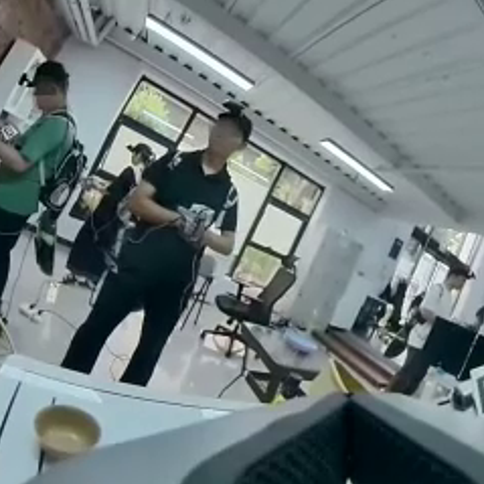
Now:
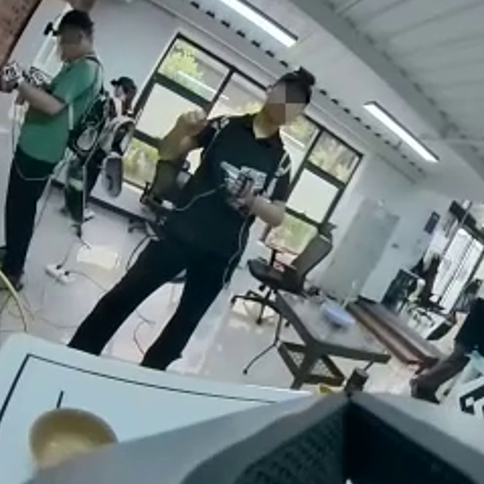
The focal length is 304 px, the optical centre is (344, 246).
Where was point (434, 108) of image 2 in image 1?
[385, 141]
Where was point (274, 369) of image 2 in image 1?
[243, 396]
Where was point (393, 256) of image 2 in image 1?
[360, 283]
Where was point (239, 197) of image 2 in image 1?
[195, 234]
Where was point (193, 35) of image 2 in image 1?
[157, 77]
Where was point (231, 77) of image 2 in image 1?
[195, 117]
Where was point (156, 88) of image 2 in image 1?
[122, 129]
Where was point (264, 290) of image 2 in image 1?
[231, 324]
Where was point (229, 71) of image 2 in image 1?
[193, 112]
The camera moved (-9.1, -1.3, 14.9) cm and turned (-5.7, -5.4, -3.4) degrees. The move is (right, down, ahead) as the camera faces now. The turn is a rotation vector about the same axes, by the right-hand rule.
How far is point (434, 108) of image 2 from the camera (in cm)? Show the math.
In image 1: (385, 141)
Lens distortion: too large to triangulate
Depth by eye ≈ 299.4 cm
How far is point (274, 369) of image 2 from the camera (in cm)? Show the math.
In image 1: (243, 396)
Lens distortion: too large to triangulate
Depth by eye ≈ 220.4 cm
